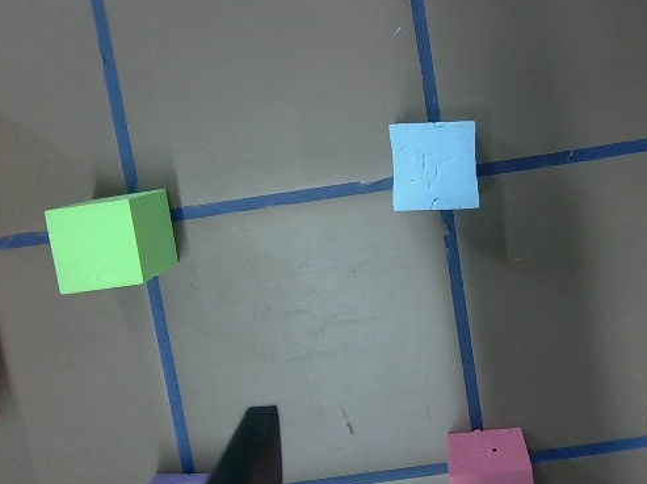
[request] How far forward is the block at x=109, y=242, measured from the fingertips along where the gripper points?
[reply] Roughly 10.3 in.
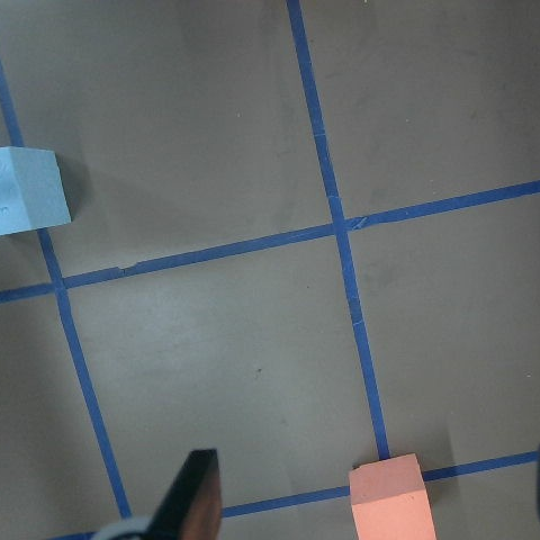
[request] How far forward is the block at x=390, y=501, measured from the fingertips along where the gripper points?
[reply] Roughly 9.0 in.
